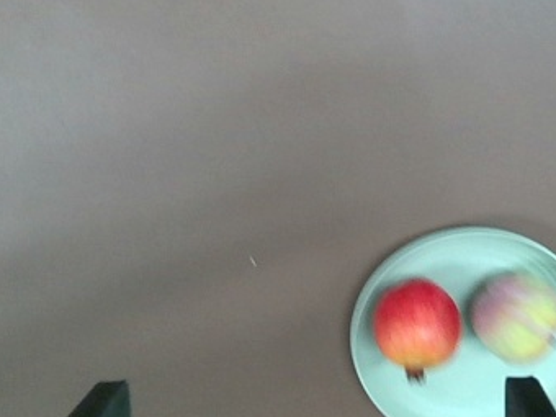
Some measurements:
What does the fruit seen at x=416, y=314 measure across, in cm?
7.6 cm
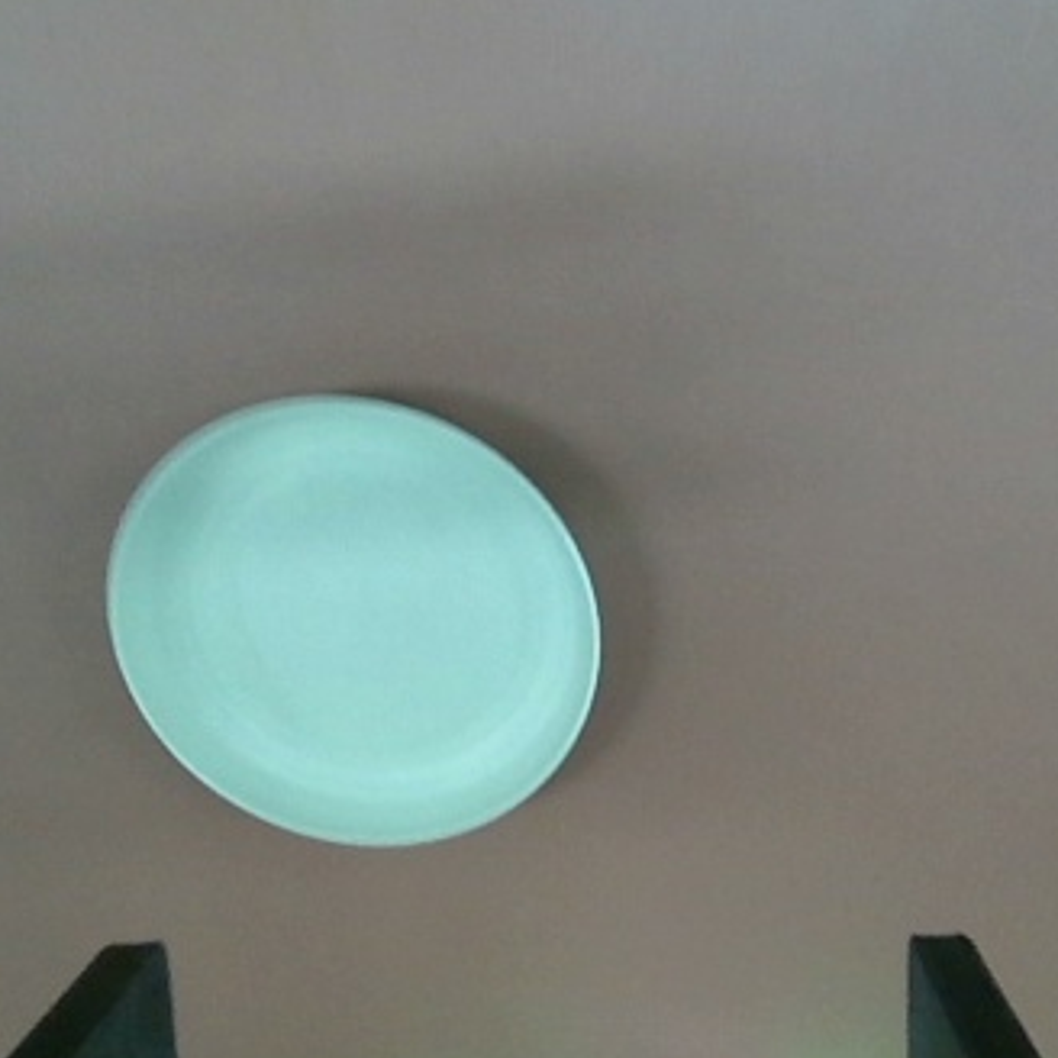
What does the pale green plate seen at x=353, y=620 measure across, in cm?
22.1 cm
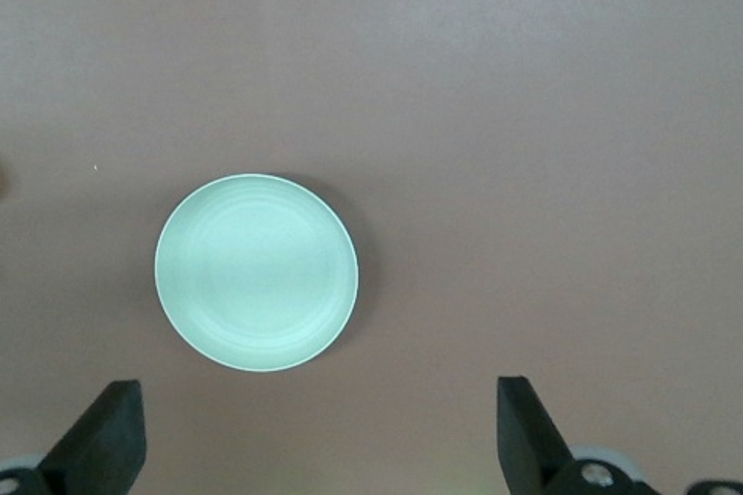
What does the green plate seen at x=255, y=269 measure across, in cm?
22.3 cm
